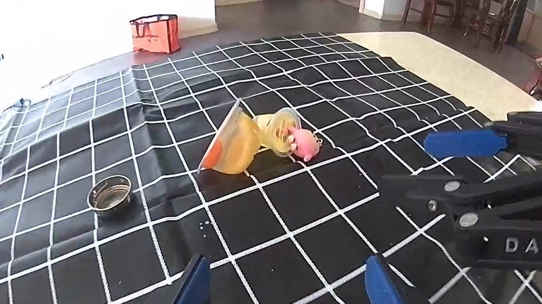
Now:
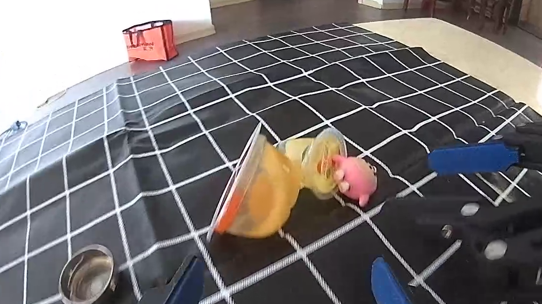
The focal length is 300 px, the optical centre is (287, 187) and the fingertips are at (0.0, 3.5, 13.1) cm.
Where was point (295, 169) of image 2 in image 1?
[261, 132]
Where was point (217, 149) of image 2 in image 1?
[210, 122]
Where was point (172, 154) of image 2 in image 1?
[176, 123]
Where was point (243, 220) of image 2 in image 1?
[222, 159]
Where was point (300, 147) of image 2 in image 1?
[266, 119]
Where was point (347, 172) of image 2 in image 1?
[296, 138]
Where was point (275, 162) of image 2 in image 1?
[245, 126]
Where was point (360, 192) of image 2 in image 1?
[305, 152]
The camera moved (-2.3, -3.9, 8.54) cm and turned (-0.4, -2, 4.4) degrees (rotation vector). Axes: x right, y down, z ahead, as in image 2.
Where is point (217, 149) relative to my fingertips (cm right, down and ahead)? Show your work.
Match in image 1: (210, 122)
Lens distortion: too large to triangulate
Estimated depth ~ 24.5 cm
Right of the camera ~ -5.9 cm
Down from the camera ~ -3.1 cm
Offset = (right, down, depth) - fingertips = (-5.9, -3.1, 24.5) - (0.0, 3.5, 13.1) = (-5.9, -6.6, 11.4) cm
Is that point where the fingertips would close? no
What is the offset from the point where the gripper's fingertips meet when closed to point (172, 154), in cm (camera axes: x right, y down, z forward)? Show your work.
Match in image 1: (176, 123)
Lens distortion: too large to triangulate
Estimated depth ~ 24.4 cm
Right of the camera ~ -9.9 cm
Down from the camera ~ -2.8 cm
Offset = (right, down, depth) - fingertips = (-9.9, -2.8, 24.4) - (0.0, 3.5, 13.1) = (-9.9, -6.3, 11.3) cm
Is that point where the fingertips would close? no
